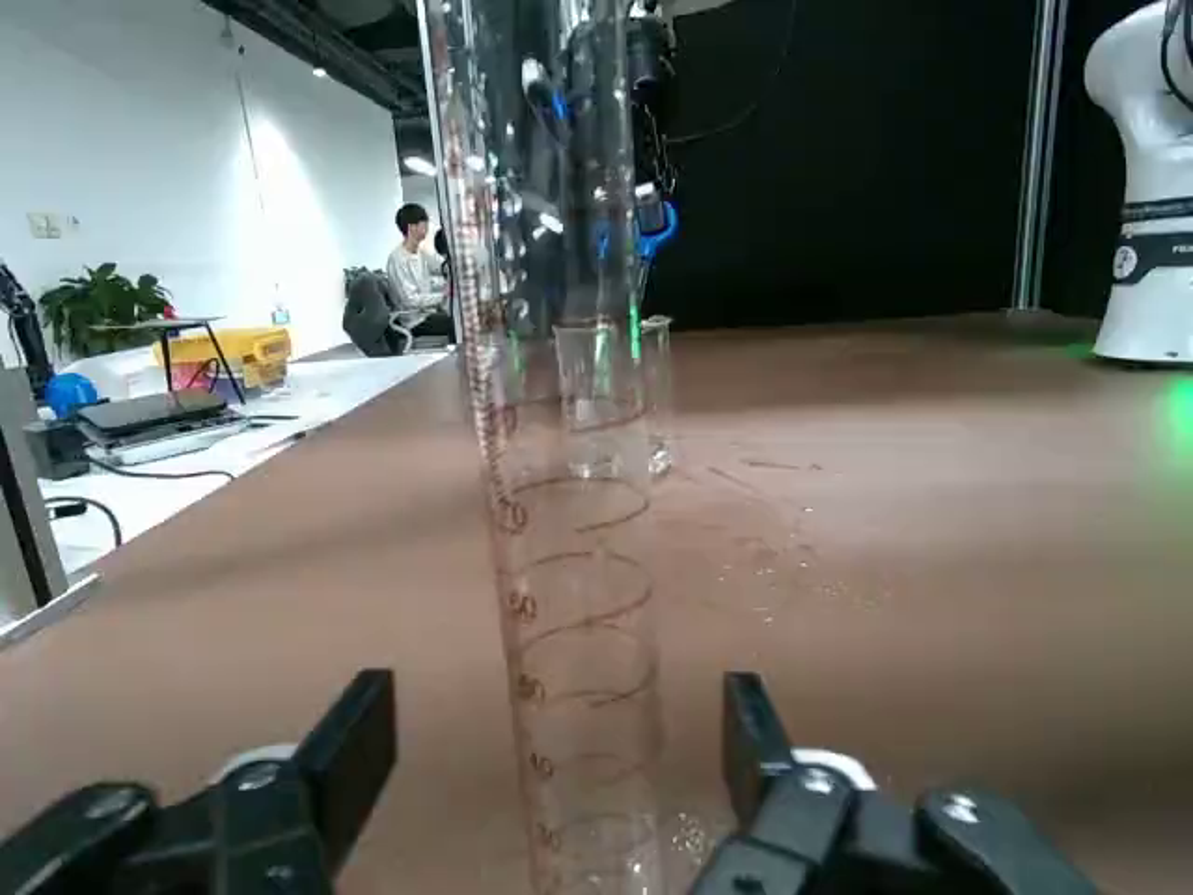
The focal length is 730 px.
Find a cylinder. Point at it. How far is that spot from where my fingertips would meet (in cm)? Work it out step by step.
Where the fingertips would meet: pixel (561, 692), depth ≈ 15.6 cm
Cylinder: pixel (528, 73), depth ≈ 10.4 cm
Ahead = object depth - fingertip depth = 10.4 - 15.6 = -5.2 cm
Right of the fingertips ≈ -0.2 cm
Down from the fingertips ≈ -10.6 cm
Straight-line distance = sqrt(ahead^2 + right^2 + down^2) = sqrt((-5.2)^2 + (-0.2)^2 + (-10.6)^2) = 11.8 cm
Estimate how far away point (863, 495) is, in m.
0.501
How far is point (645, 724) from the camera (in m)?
0.148
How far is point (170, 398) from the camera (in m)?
0.904
